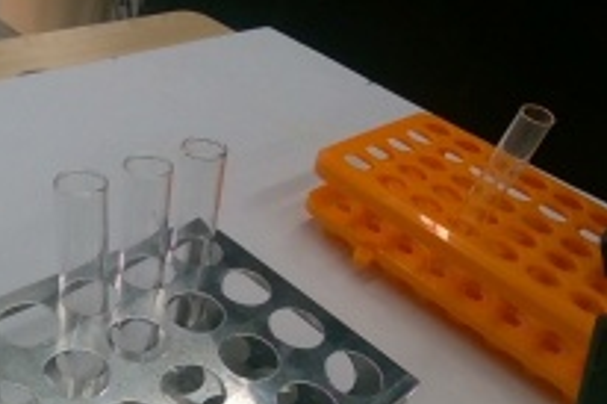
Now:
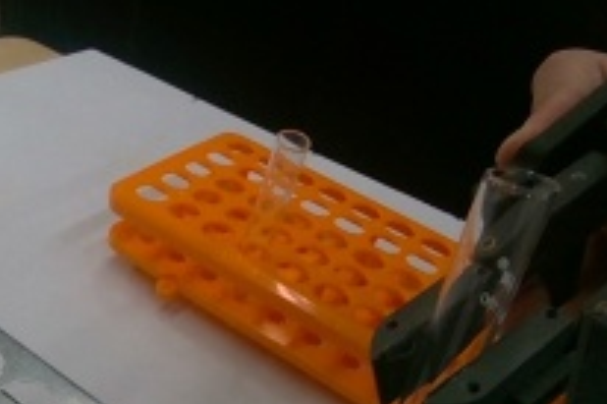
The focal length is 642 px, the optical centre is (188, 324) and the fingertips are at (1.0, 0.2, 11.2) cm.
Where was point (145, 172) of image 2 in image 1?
[349, 142]
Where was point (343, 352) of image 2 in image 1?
[546, 333]
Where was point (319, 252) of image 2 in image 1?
[525, 234]
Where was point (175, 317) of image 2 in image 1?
[367, 284]
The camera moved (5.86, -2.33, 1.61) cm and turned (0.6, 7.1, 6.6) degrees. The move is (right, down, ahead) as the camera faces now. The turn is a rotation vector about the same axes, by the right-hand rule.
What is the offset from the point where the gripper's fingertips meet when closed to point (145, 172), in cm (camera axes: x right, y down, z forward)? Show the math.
Match in image 1: (349, 142)
Lens distortion: small
With the camera's turn undone = (349, 142) rotated by (-0.6, -7.1, -6.6) degrees = (246, 141)
Disparity in x = 246 - 145 = 101 px
Pixels from centre = 246 - 188 = 58 px
Depth = (focal length * move right - pixels from centre * move ahead) / disparity = (642 * 5.86 - 58 * 1.61) / 101 = (3762.12 - 93.38) / 101 = 3668.74 / 101 = 36.3 cm
Right of the camera = (x - centre x) * depth / focal length = (145 - 188) * 36.3 / 642 = -2.4 cm
Down from the camera = (y - centre y) * depth / focal length = (172 - 324) * 36.3 / 642 = -8.6 cm
Offset = (right, down, depth) - fingertips = (-2.4, -8.6, 36.3) - (1.0, 0.2, 11.2) = (-3.4, -8.8, 25.1) cm
Is that point where the fingertips would close? no
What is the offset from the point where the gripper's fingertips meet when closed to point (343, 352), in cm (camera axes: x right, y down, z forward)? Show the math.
Match in image 1: (546, 333)
Lens distortion: small
With the camera's turn undone = (546, 333) rotated by (-0.6, -7.1, -6.6) degrees = (447, 305)
Disparity in x = 447 - 343 = 104 px
Pixels from centre = 447 - 188 = 259 px
Depth = (focal length * move right - pixels from centre * move ahead) / disparity = (642 * 5.86 - 259 * 1.61) / 104 = (3762.12 - 416.99) / 104 = 3345.13 / 104 = 32.2 cm
Right of the camera = (x - centre x) * depth / focal length = (343 - 188) * 32.2 / 642 = 7.8 cm
Down from the camera = (y - centre y) * depth / focal length = (352 - 324) * 32.2 / 642 = 1.4 cm
Offset = (right, down, depth) - fingertips = (7.8, 1.4, 32.2) - (1.0, 0.2, 11.2) = (6.8, 1.2, 21.0) cm
Is that point where the fingertips would close? no
